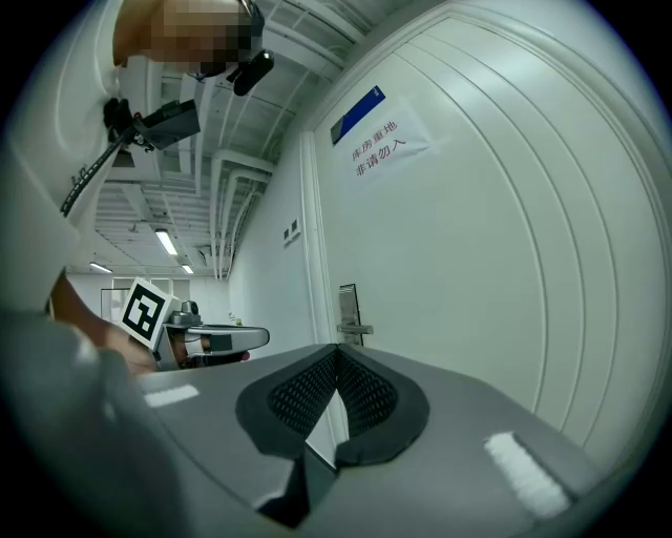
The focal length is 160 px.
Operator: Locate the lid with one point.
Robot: No lid in view.
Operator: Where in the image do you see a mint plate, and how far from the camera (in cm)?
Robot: Mint plate not visible.
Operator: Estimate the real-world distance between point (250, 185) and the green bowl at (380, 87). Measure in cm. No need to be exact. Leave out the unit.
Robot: No green bowl visible.
